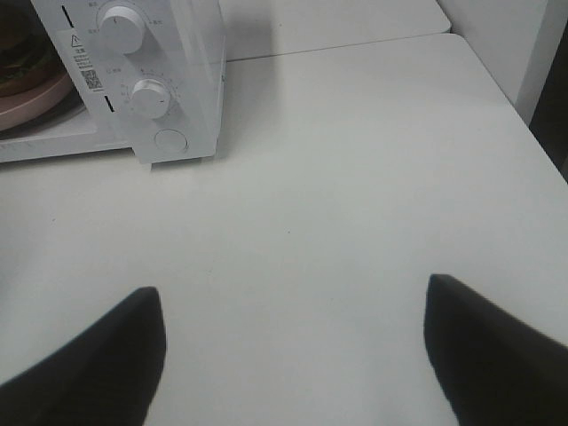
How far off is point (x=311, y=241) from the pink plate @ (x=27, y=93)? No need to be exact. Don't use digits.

thirty-nine centimetres

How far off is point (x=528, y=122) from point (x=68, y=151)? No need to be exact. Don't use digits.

fifty-three centimetres

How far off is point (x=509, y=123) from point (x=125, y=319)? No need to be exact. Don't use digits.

fifty-three centimetres

